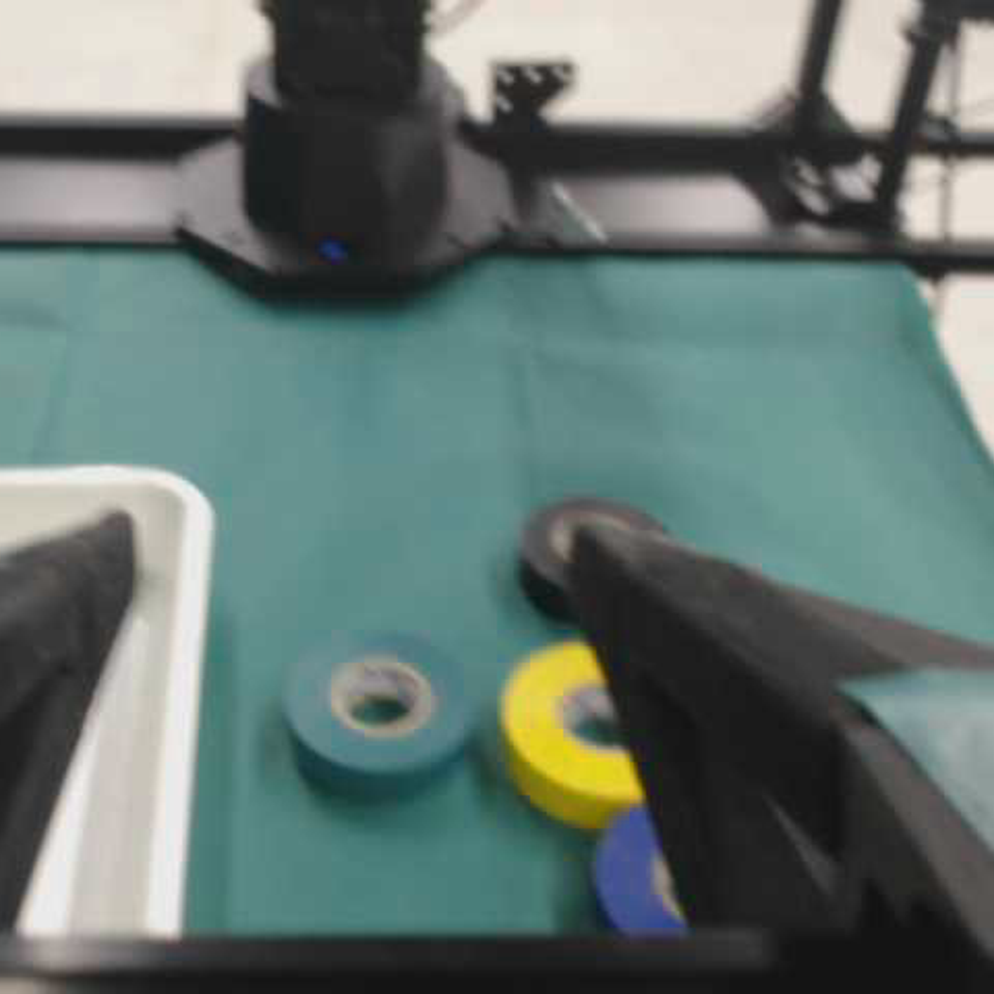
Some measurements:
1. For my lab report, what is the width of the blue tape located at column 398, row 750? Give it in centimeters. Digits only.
6.7
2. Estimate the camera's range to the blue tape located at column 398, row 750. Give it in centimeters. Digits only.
47.5
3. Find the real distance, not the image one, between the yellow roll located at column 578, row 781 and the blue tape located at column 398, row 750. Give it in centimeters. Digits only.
6.5
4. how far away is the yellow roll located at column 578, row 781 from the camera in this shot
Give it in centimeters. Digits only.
46.5
